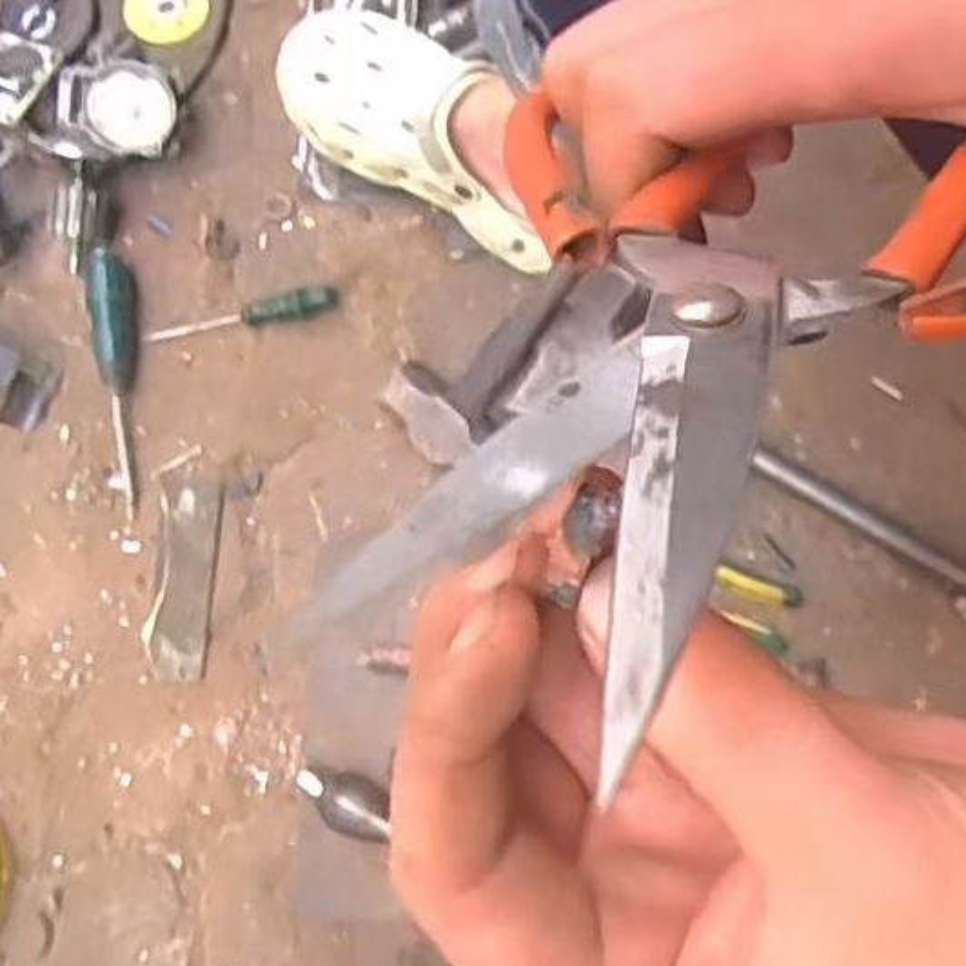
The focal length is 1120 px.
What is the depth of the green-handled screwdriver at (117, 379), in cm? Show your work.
Edge pixels: (106, 245), (131, 519)
Physical size parallel to the image plane ≈ 19.2 cm
Apparent size = sqrt((131 - 106)^2 + (519 - 245)^2) = 275 px
Distance from the camera = focal length * physical size / apparent size = 1120 * 19.2 / 275 = 78.2 cm
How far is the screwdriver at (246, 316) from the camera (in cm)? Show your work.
Edge pixels: (152, 346), (341, 292)
Physical size parallel to the image plane ≈ 14.0 cm
Apparent size = sqrt((341 - 152)^2 + (346 - 292)^2) = 197 px
Distance from the camera = focal length * physical size / apparent size = 1120 * 14.0 / 197 = 79.6 cm
